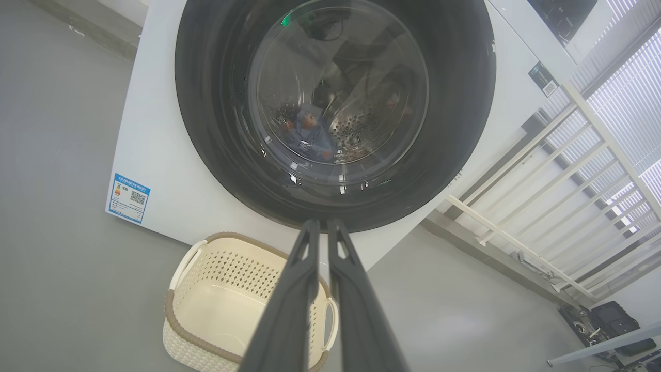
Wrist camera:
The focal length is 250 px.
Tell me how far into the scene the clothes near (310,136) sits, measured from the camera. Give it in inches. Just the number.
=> 18.7
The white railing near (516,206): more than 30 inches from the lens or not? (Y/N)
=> Y
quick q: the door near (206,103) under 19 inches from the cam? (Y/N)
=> Y
